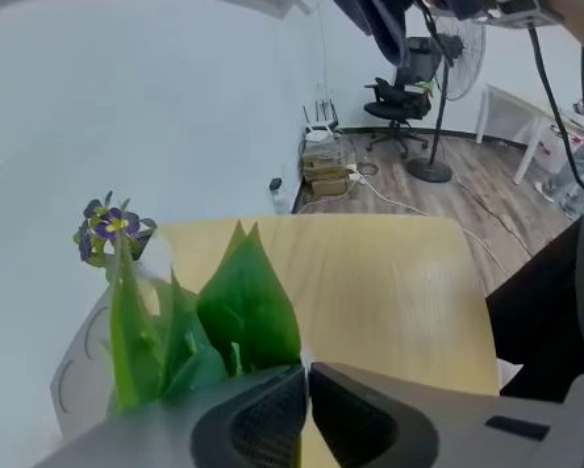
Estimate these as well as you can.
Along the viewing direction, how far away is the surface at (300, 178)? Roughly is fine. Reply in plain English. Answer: Roughly 5 feet from the viewpoint.
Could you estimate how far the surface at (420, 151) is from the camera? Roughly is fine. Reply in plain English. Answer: It's about 6 feet away.
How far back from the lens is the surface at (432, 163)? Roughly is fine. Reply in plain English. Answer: About 5 feet.
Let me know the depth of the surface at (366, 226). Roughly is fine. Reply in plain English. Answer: It's roughly 1 foot from the lens.
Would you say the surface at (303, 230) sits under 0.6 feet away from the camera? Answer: Nope
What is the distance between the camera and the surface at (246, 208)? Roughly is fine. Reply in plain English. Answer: The camera is 3 feet from the surface at (246, 208).
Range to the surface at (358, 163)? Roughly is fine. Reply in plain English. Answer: Its depth is about 6 feet.
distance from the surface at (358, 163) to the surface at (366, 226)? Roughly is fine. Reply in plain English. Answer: approx 6 feet
